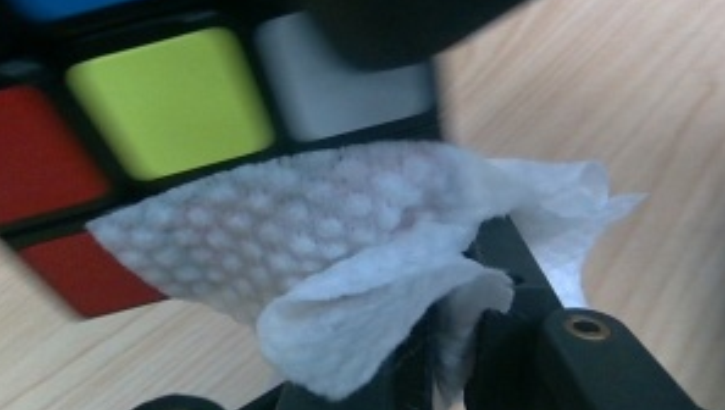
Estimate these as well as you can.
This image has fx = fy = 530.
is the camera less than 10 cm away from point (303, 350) Yes.
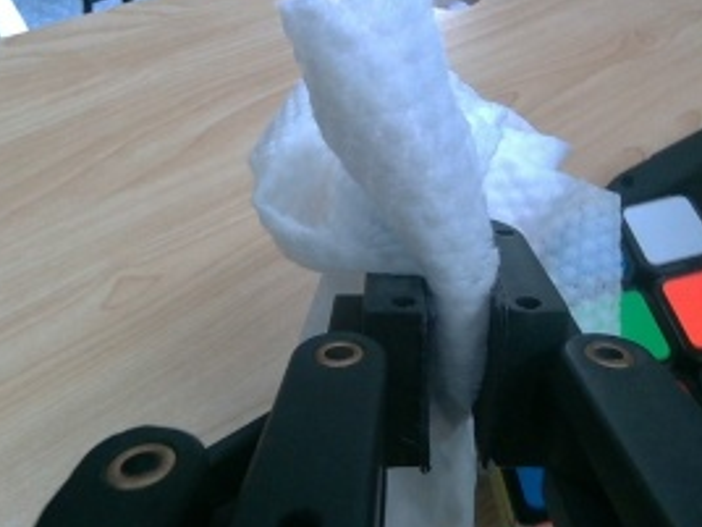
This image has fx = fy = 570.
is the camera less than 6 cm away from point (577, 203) No.
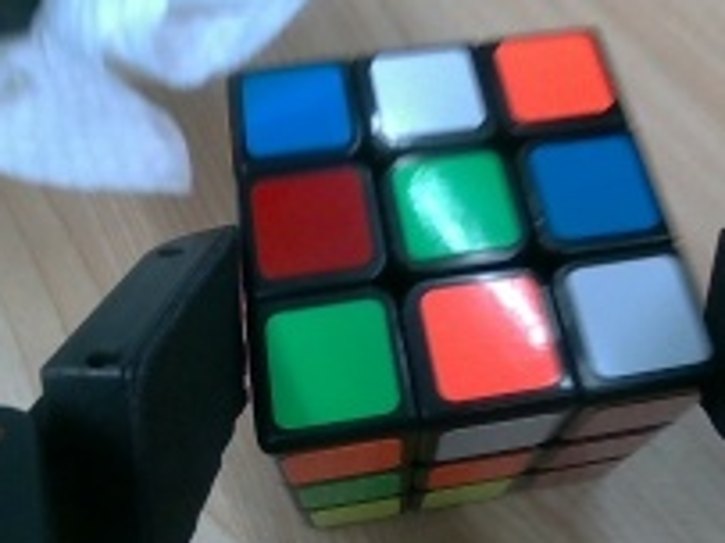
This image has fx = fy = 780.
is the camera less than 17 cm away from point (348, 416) Yes.
